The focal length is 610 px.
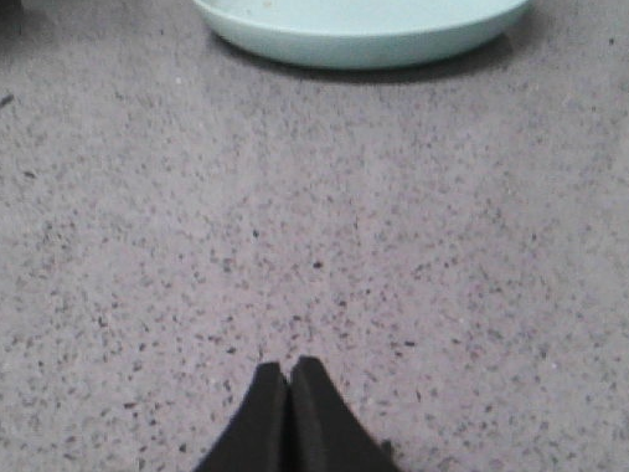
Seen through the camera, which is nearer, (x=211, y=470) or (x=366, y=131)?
(x=211, y=470)

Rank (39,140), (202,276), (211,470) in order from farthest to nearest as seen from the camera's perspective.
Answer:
1. (39,140)
2. (202,276)
3. (211,470)

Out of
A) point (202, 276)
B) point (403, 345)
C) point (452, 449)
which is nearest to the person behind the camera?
point (452, 449)

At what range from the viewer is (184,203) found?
0.228 meters

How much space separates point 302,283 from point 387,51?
14.5cm

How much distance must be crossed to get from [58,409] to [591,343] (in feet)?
0.479

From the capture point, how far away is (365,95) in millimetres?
295

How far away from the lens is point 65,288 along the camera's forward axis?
0.192m

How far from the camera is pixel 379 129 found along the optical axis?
269 mm

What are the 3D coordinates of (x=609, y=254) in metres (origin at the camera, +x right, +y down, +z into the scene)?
(0.096, 0.006, 0.203)

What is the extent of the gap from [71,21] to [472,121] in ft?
0.857

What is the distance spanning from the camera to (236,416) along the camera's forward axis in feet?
0.299

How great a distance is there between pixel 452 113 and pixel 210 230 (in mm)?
130

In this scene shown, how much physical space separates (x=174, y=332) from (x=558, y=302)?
0.115m

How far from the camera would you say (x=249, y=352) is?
0.563ft

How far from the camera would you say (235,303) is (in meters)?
0.186

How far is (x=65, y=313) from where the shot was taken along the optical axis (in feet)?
0.601

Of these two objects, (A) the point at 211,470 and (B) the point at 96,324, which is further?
(B) the point at 96,324

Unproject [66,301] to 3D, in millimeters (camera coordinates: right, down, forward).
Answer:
(-77, 20, 188)

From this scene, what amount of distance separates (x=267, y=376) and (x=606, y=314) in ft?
0.400

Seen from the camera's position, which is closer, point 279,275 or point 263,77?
point 279,275

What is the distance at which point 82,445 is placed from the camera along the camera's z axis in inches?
5.87

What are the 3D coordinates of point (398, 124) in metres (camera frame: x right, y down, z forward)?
(0.037, -0.049, 0.272)
